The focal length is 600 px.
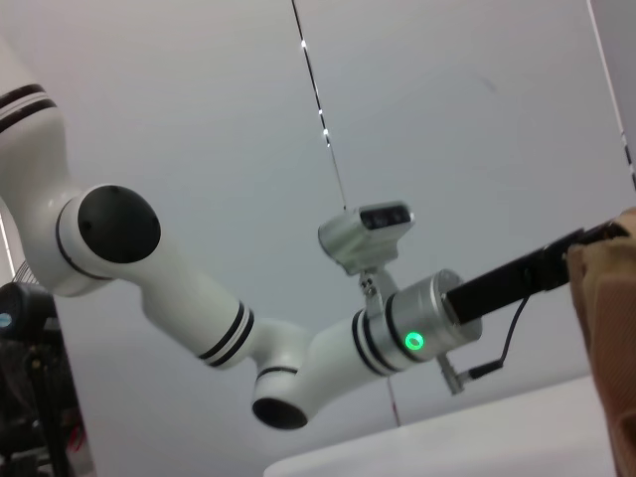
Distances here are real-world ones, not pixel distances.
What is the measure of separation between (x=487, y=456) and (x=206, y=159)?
510 millimetres

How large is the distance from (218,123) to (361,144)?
0.648ft

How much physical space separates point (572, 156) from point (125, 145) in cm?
60.9

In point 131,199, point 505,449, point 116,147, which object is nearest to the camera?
point 131,199

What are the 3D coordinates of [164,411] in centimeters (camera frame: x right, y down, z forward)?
(-22.0, 23.6, 83.2)

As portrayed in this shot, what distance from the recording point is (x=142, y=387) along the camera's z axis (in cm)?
83.2

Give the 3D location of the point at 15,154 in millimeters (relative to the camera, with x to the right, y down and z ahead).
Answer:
(-225, -62, 442)

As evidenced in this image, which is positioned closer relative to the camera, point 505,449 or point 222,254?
point 505,449

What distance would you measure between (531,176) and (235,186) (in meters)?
0.405

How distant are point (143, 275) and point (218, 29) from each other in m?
0.465

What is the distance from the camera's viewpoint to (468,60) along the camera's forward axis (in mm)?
826

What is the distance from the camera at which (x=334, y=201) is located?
82.4cm

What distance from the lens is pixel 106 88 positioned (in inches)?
32.37

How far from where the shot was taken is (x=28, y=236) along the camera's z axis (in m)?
0.467

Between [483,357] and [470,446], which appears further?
[483,357]

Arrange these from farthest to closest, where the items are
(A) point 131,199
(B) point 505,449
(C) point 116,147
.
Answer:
(C) point 116,147
(B) point 505,449
(A) point 131,199

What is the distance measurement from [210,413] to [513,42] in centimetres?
65.6

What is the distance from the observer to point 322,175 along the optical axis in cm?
82.4

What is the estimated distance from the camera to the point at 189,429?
2.727 ft

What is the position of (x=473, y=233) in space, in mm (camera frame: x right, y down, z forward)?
(204, -10, 826)

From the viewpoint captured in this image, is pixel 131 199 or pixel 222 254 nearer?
pixel 131 199

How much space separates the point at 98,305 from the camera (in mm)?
835

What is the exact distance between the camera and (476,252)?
0.826 meters
